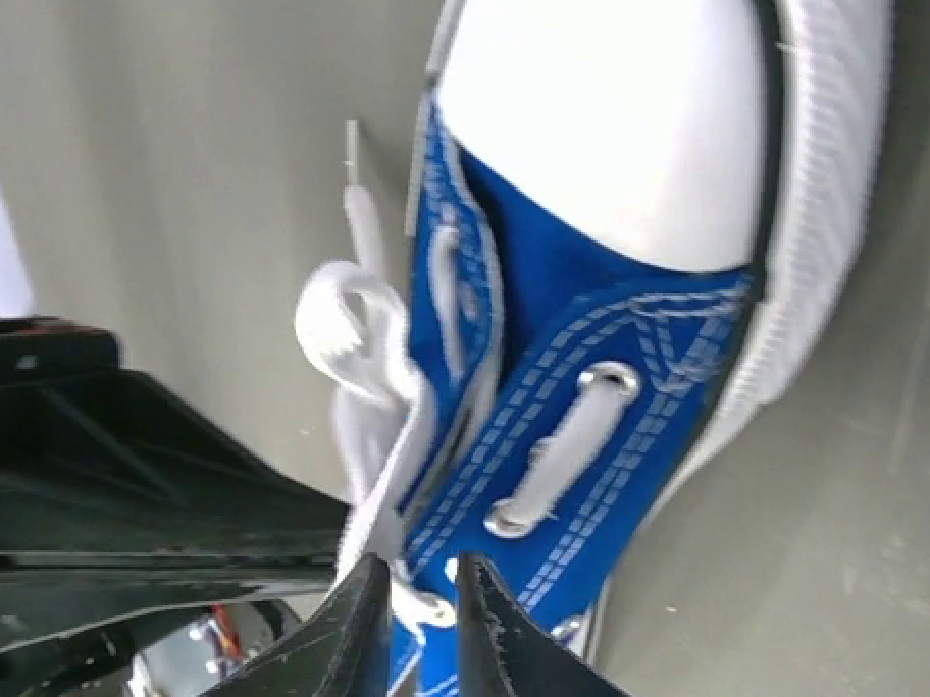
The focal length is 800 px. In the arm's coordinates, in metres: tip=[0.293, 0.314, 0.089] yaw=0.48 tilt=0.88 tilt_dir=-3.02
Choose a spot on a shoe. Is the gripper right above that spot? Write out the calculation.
Shoe: at (649, 145)
Where the gripper would land: (464, 542)
Error right in the picture ≈ 0.015 m
Error up in the picture ≈ 0.074 m
Picture right, in the arm's axes = (cos(yaw), sin(yaw)) = (cos(0.48), sin(0.48)) = (0.887, 0.462)
Picture up, in the arm's axes = (-sin(yaw), cos(yaw)) = (-0.462, 0.887)
Move = error right × picture right + error up × picture up = 0.015 × (0.887, 0.462) + 0.074 × (-0.462, 0.887) = (-0.021, 0.073) m
Goal = tip + move = (0.293, 0.314) + (-0.021, 0.073) = (0.272, 0.387) m
Length of the move = √((-0.021)² + 0.073²) = 0.076 m
Lined up (within 0.02 m)? 0.076 ≥ 0.02, so no
